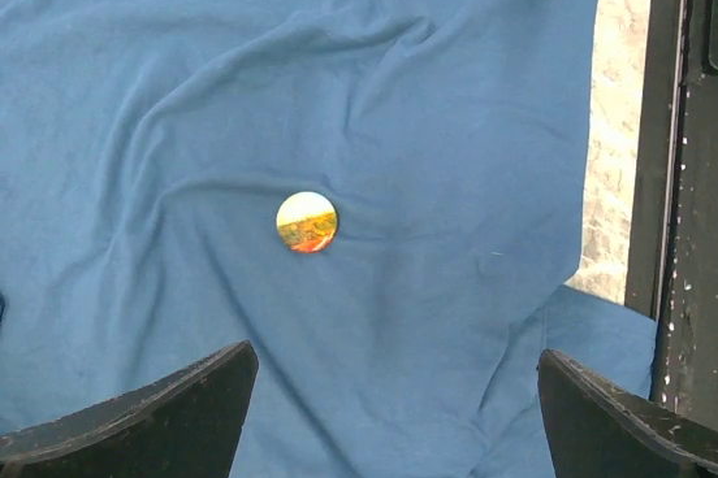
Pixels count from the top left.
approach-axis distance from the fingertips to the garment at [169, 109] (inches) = 10.2
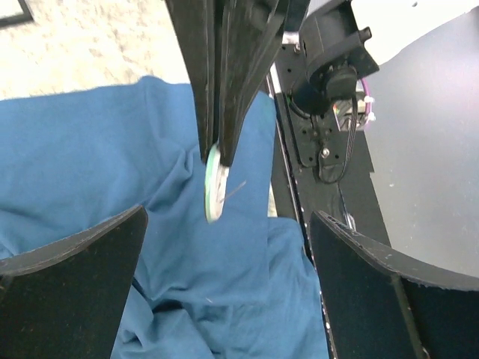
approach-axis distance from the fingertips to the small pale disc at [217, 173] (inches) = 0.5
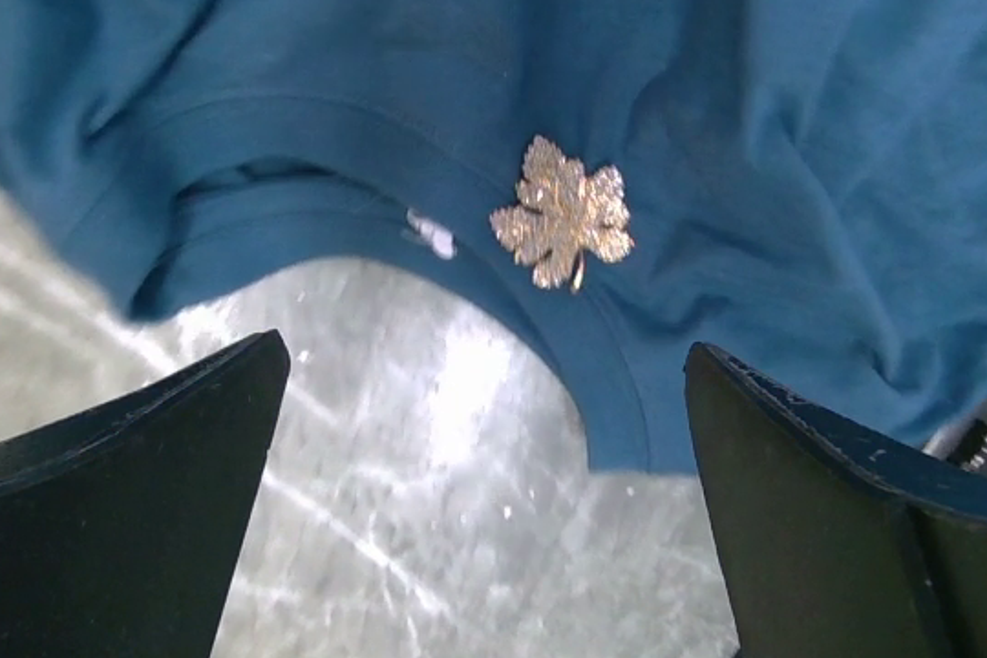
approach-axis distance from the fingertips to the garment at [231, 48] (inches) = 3.1
